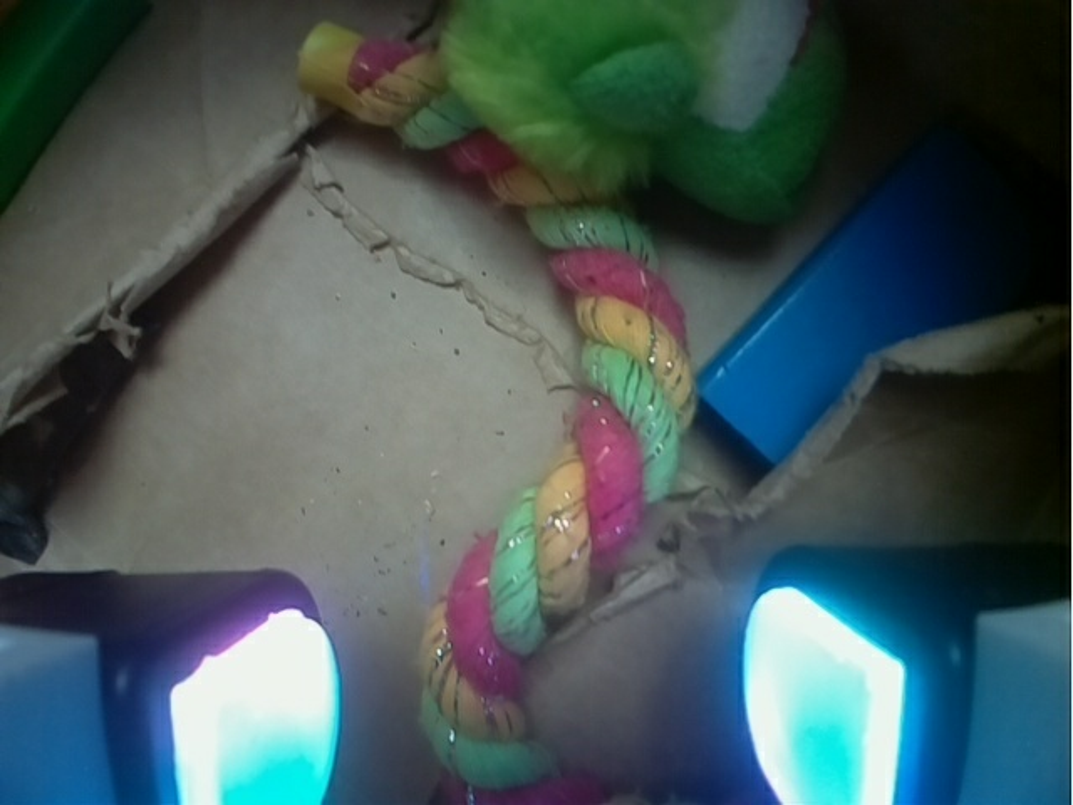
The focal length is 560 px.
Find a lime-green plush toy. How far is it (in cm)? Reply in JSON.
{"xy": [621, 86], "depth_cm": 6.7}
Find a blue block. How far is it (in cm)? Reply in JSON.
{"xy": [855, 321], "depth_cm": 8.7}
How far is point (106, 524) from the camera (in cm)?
10.7
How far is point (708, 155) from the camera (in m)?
0.078
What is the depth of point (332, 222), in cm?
10.7
